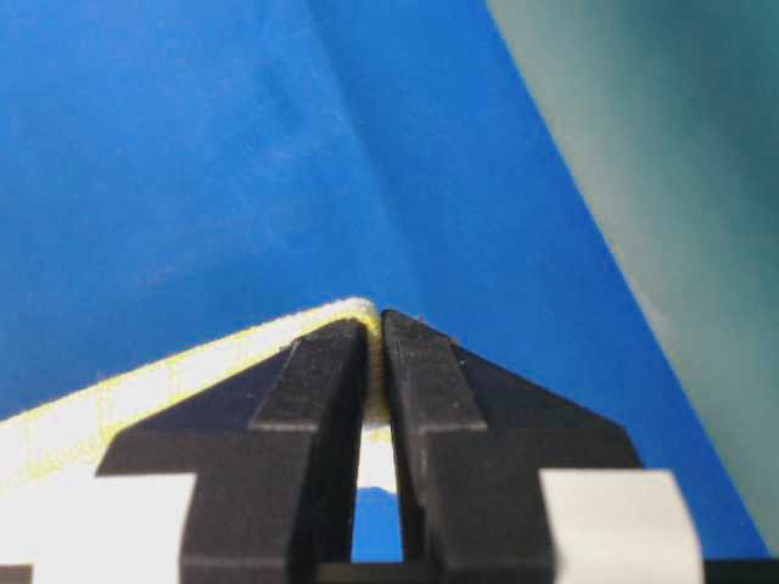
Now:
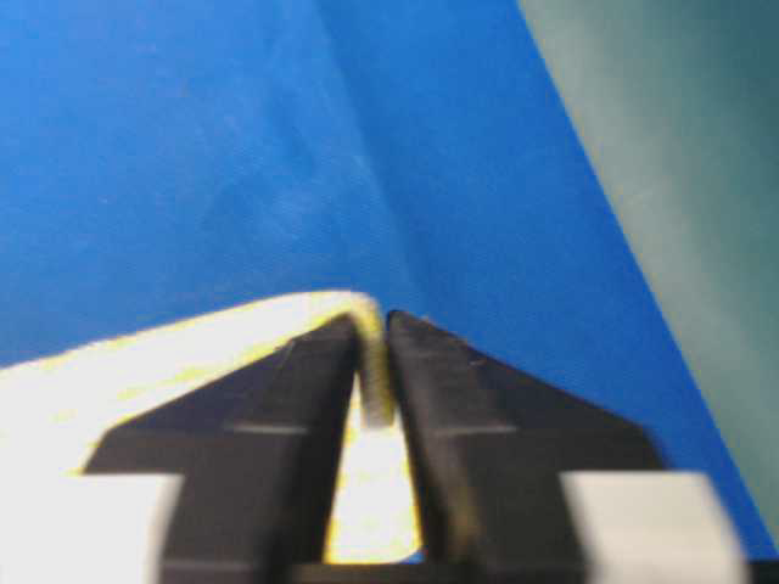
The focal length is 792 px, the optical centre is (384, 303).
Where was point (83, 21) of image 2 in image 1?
out of view
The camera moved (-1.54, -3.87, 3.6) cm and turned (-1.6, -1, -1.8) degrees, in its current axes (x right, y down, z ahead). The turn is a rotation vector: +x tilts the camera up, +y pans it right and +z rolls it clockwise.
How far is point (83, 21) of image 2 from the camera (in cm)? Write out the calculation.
In image 1: out of view, so can't triangulate
Depth: about 29.3 cm
